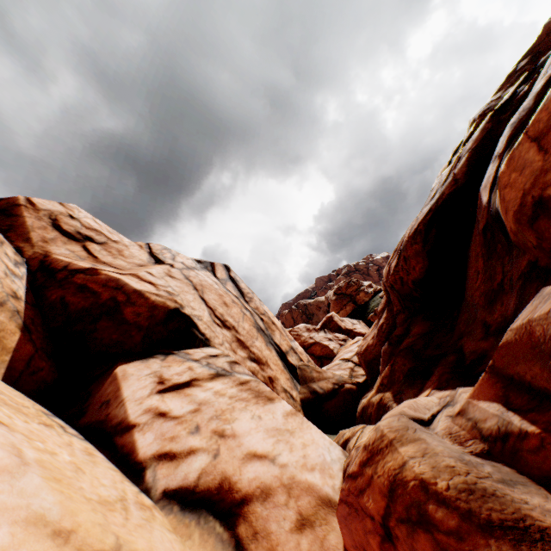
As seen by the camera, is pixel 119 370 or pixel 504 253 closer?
pixel 504 253

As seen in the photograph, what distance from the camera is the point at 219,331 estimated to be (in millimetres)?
13078

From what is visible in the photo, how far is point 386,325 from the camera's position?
1473 cm

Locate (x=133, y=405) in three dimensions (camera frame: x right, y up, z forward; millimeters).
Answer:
(-3612, -3307, 6984)

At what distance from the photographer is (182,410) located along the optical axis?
7004 mm

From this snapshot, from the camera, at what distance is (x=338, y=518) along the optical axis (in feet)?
12.5

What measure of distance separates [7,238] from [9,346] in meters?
5.17

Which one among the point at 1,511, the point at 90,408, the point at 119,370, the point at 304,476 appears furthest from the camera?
the point at 119,370

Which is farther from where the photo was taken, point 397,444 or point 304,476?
point 304,476

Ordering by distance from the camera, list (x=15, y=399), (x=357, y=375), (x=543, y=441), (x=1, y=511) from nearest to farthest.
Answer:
(x=1, y=511) → (x=543, y=441) → (x=15, y=399) → (x=357, y=375)

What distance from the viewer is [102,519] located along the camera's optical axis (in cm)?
312

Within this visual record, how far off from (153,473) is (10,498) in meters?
3.28

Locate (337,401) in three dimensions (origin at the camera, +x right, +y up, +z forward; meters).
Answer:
(3.45, -7.07, 15.44)

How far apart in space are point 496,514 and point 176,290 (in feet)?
38.2

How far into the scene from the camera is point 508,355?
373cm

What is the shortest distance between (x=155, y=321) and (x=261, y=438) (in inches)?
235

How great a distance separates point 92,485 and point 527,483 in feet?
17.8

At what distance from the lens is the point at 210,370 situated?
9.01 metres

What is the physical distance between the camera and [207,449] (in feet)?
19.4

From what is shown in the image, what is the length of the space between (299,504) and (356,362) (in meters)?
18.0

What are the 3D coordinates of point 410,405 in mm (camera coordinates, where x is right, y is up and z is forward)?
(2241, -2155, 4582)

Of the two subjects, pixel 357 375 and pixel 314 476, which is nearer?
pixel 314 476

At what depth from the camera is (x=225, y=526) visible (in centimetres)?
453
